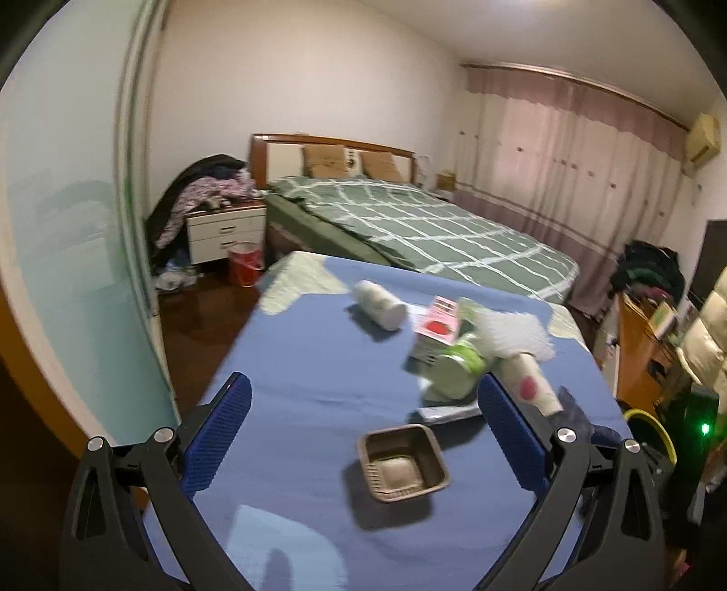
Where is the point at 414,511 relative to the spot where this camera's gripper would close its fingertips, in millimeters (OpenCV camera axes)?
(46, 149, 57)

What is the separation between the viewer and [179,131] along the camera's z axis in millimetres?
1505

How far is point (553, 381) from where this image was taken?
347 millimetres

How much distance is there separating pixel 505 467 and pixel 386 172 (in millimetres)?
2826

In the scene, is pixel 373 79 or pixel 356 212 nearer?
pixel 356 212

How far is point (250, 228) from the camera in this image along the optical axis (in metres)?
1.897

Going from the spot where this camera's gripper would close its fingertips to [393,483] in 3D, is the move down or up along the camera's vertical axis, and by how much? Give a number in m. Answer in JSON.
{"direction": "down", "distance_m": 0.130}

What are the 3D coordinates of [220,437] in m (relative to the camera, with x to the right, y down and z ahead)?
(-0.049, 0.048, 0.081)

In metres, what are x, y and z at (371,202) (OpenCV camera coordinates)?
(0.080, -0.762, 2.103)

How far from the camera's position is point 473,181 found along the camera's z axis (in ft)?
10.306

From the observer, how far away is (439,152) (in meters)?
3.229

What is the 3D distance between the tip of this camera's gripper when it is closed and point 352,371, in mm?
205

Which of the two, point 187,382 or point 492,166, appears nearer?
point 187,382

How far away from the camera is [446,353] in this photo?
0.300 metres

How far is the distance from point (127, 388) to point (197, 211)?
154.3 cm

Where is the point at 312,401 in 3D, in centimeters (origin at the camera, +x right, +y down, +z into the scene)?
(-5.1, 10.9, 28.1)

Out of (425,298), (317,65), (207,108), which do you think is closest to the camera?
(425,298)

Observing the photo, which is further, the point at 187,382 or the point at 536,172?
the point at 536,172

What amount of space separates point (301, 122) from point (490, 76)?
8.444 ft

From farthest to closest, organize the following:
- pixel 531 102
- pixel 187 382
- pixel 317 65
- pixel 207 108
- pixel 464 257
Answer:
pixel 531 102 → pixel 317 65 → pixel 207 108 → pixel 464 257 → pixel 187 382

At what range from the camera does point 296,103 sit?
1.959 metres

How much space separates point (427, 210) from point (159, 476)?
241.3cm

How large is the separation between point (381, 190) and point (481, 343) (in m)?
2.300

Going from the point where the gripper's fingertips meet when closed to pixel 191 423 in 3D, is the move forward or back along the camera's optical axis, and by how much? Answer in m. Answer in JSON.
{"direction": "back", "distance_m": 0.058}

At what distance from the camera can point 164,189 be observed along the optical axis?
65.21 inches

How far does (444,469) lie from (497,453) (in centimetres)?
8.7

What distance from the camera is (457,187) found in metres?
3.329
